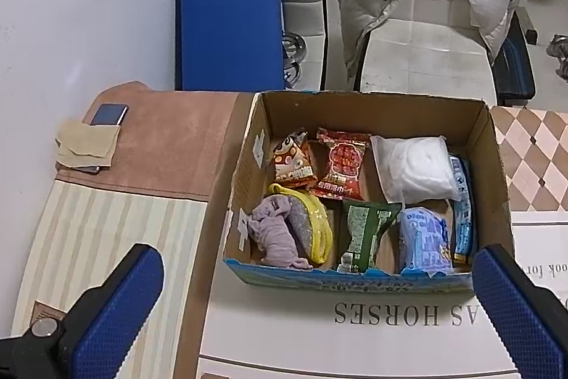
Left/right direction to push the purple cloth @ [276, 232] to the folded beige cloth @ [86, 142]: left.
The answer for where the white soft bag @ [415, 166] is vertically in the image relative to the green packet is up.
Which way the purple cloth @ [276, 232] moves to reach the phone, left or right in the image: left.
